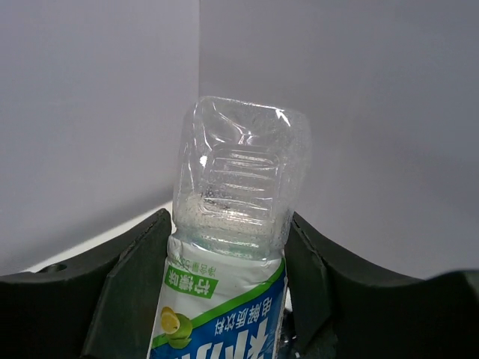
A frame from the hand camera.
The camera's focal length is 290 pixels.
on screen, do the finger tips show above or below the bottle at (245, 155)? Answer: Below
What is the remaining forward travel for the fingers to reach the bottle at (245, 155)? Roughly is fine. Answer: Roughly 1 in
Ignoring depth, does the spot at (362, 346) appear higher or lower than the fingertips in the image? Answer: Lower
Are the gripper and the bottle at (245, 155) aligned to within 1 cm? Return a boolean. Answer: False
